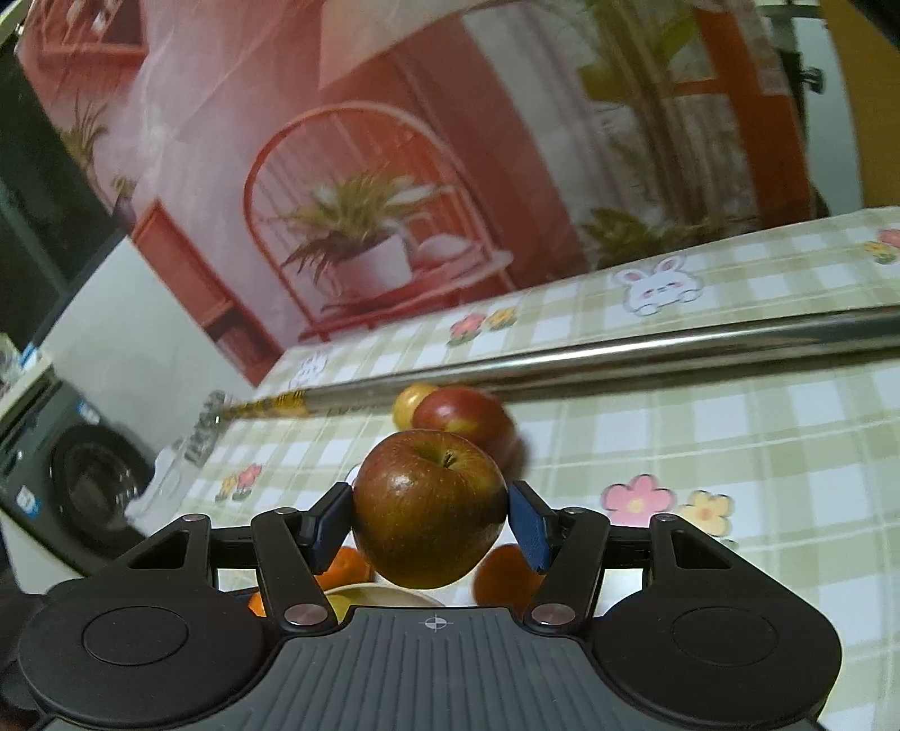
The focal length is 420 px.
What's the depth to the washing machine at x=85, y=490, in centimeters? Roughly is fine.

118 cm

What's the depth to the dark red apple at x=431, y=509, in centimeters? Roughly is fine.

12 cm

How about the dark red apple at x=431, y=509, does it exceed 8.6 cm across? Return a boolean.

false

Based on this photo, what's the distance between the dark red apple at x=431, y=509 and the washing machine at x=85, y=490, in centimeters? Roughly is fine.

175 cm

